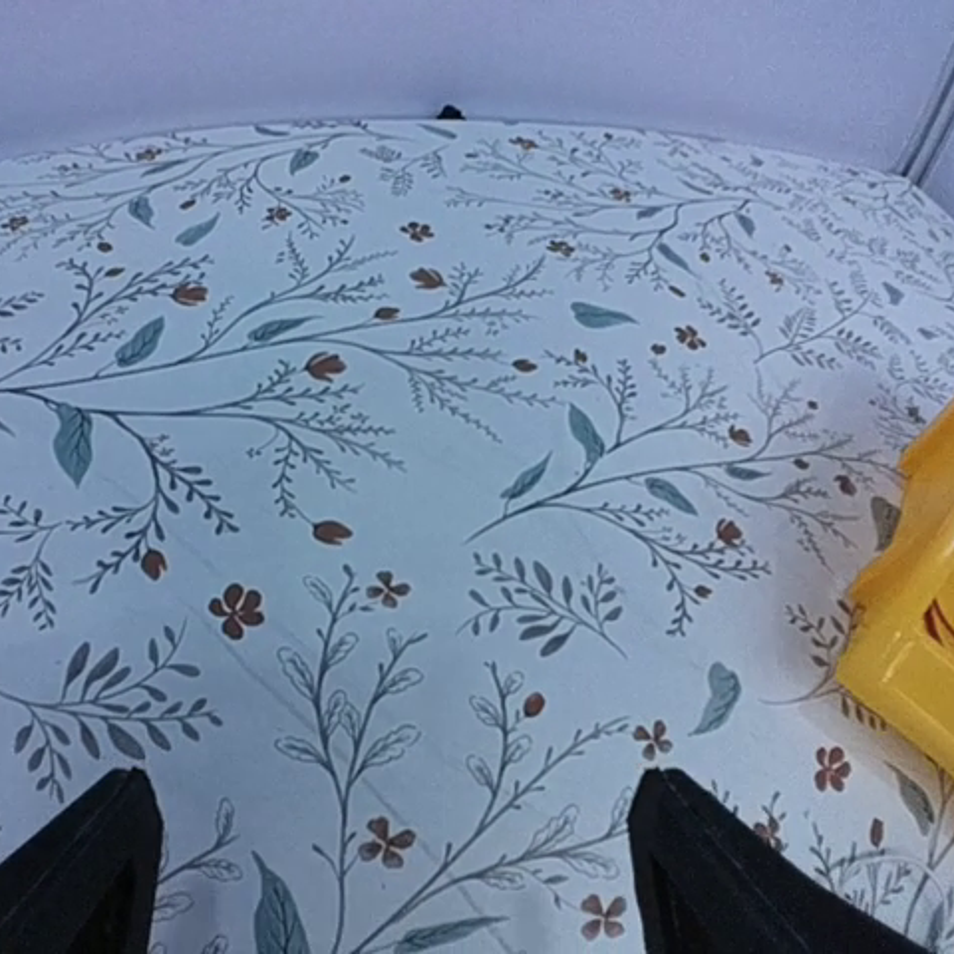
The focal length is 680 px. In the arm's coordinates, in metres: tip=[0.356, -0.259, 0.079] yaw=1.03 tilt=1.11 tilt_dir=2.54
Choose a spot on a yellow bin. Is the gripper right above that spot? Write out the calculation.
Yellow bin: at (941, 656)
Where the gripper would land: (360, 855)
Error right in the picture ≈ 0.170 m
Error up in the picture ≈ 0.032 m
Picture right, in the arm's axes = (cos(yaw), sin(yaw)) = (cos(1.03), sin(1.03)) = (0.515, 0.857)
Picture up, in the arm's axes = (-sin(yaw), cos(yaw)) = (-0.857, 0.515)
Move = error right · picture right + error up · picture up = 0.170 · (0.515, 0.857) + 0.032 · (-0.857, 0.515) = (0.060, 0.162) m
New position = tip + move = (0.356, -0.259) + (0.060, 0.162) = (0.416, -0.097) m
Length of the move = √(0.060² + 0.162²) = 0.173 m
Lined up (within 0.02 m)? 0.173 ≥ 0.02, so no
